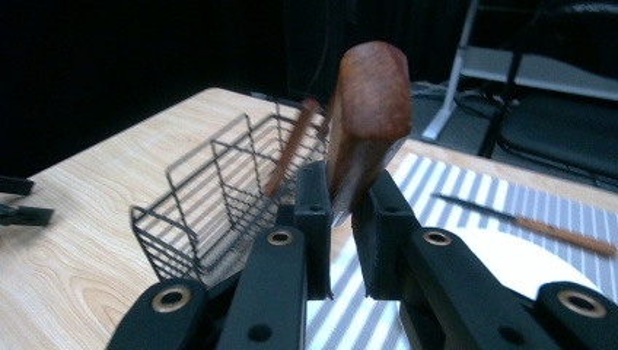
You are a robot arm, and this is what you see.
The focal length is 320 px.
the point at <309, 94> depth value ... 1960 millimetres.
the point at <607, 146> depth value ... 830 millimetres.
the point at <575, 114> depth value ... 978 millimetres.
